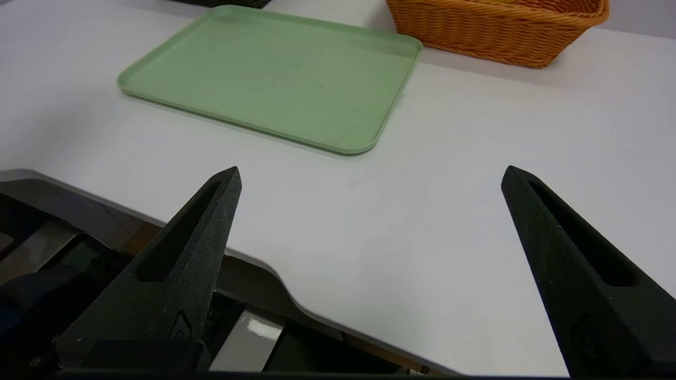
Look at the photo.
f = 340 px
For the point at (580, 143) versus the point at (418, 36), the deeper object is the point at (418, 36).
Measured from the camera, the farther of the point at (587, 331) and the point at (259, 182) is the point at (259, 182).
Of the point at (440, 51) and the point at (236, 161), the camera is farther from the point at (440, 51).
The distance separating the point at (440, 51) and the point at (236, 161) is roughly 34.9 cm.
